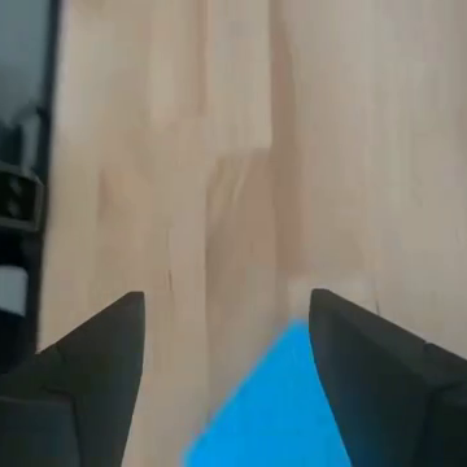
<question>Which horizontal and vertical shift centers the end effector on the blue sponge at (274,428)? Report lengths in cm.</question>
<answer>Lining the jaws up with the blue sponge at (274,428) requires a translation of 3.1 cm right and 10.8 cm down.</answer>
<question>Question for the scene: gripper goes 20 cm ahead in its facing direction — is the blue sponge at (274,428) still beyond it? Return a boolean.</question>
<answer>False</answer>
